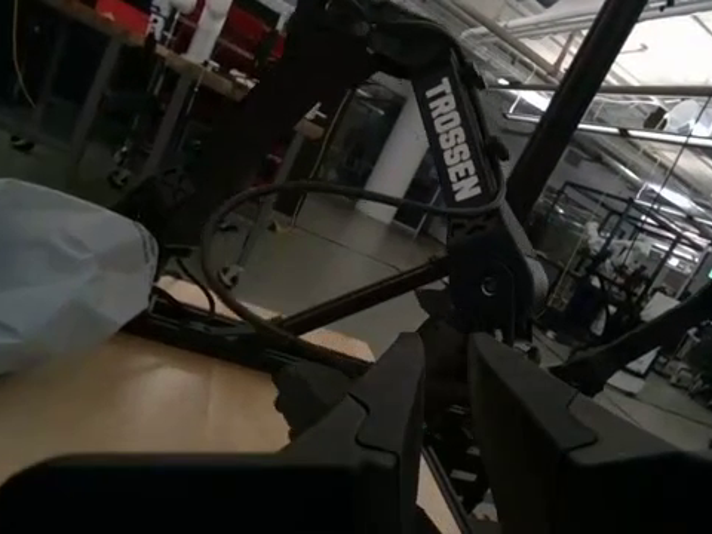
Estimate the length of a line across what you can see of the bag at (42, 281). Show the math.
Physical size ≈ 13.4 cm
Edge pixels: (42, 187), (42, 361)
Apparent size = 361 - 187 = 174 px
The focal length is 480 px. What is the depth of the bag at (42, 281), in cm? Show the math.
Depth = focal length · physical size / apparent size = 480 · 13.4 / 174 = 37.0 cm
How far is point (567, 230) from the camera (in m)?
5.173
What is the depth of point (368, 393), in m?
0.074
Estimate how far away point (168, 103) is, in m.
2.432
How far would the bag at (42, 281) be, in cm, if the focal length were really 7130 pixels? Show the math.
Depth = focal length · physical size / apparent size = 7130 · 13.4 / 174 = 549.1 cm
